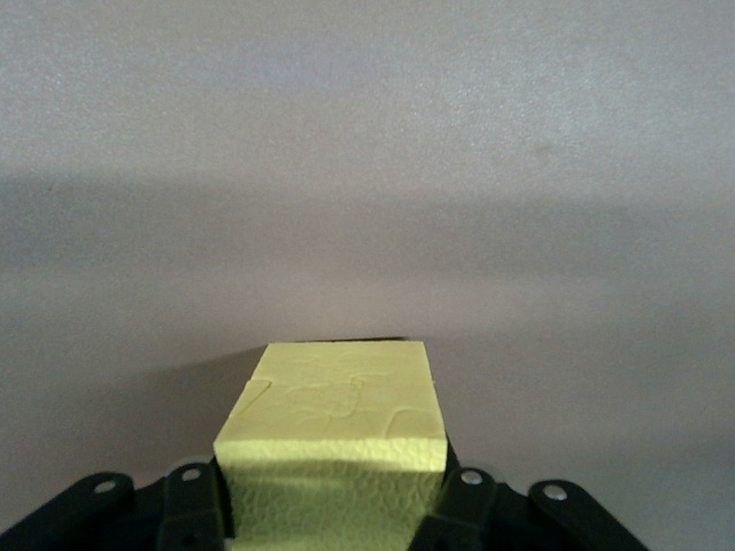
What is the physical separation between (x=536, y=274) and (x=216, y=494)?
136 mm

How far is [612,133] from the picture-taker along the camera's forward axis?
0.17 meters

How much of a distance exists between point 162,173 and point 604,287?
0.17 meters

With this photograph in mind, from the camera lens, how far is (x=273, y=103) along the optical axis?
5.74 inches

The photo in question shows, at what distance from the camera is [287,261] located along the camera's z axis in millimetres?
160

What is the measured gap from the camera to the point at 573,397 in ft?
0.64

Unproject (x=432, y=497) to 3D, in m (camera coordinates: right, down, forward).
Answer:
(0.016, 0.056, 0.115)

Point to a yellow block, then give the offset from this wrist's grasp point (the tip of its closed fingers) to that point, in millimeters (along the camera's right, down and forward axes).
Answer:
(333, 441), offset (1, -22, -54)

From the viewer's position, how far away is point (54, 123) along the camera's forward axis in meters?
0.14

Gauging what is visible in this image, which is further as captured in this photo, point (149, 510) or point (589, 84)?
point (589, 84)

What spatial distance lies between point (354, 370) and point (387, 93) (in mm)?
94

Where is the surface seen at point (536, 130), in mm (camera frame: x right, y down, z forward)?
(60, -55, 161)

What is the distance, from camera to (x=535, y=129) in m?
0.16

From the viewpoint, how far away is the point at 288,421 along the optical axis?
4.62 inches

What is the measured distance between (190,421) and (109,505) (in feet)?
0.23

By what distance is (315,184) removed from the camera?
15.5cm

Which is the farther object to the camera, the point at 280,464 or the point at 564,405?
the point at 564,405

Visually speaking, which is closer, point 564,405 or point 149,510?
point 149,510
